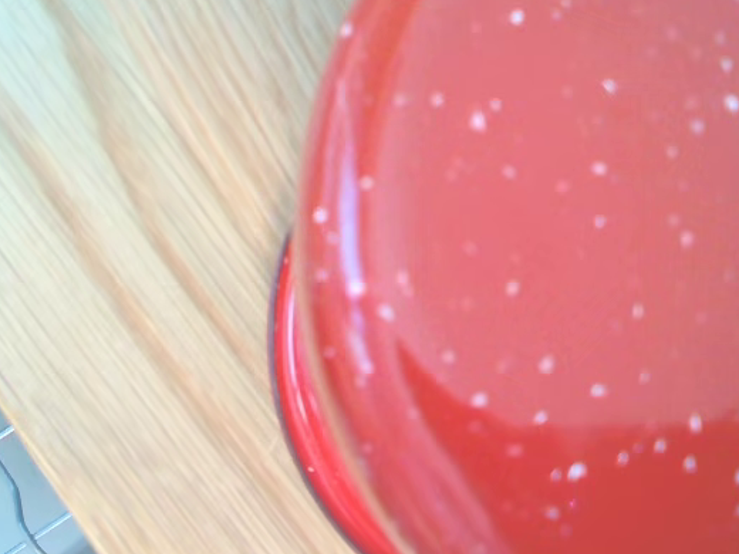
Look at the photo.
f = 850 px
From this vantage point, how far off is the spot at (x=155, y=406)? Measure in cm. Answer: 13.8
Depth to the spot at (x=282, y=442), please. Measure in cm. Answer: 14.1
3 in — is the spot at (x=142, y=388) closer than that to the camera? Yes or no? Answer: no
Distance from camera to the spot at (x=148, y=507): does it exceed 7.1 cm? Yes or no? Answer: yes
